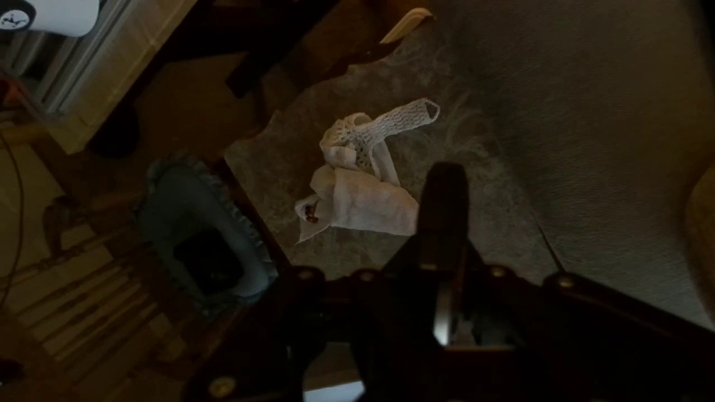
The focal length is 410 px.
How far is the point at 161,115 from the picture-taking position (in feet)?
5.309

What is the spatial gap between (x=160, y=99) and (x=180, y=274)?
2.360 feet

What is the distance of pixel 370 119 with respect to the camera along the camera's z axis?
0.732 metres

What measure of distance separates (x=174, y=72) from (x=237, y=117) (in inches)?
11.17

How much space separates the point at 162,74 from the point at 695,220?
5.310ft

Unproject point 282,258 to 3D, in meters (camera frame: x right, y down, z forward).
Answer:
(-0.215, 0.150, 1.137)

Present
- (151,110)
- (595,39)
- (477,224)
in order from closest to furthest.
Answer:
(595,39)
(477,224)
(151,110)

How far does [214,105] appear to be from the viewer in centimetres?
152.6

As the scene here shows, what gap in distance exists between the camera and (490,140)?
68.6 cm

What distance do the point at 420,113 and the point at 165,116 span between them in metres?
1.276

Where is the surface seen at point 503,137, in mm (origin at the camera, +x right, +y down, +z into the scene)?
(204, -95, 584)

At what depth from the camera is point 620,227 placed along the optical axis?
0.534 m

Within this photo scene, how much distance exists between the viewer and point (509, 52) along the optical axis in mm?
506

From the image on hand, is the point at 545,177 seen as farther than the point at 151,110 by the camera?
No

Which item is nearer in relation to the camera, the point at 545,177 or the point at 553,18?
the point at 553,18

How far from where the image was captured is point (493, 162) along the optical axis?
700 millimetres

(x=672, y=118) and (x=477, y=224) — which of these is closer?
(x=672, y=118)

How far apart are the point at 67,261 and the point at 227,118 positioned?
27.38 inches

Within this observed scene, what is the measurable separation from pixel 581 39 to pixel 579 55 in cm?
1.7

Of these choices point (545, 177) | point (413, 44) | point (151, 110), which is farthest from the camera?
point (151, 110)

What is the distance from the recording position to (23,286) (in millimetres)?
1169

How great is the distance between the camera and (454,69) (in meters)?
0.664

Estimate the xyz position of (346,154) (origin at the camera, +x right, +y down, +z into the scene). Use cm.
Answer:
(-2.6, -9.1, 74.4)
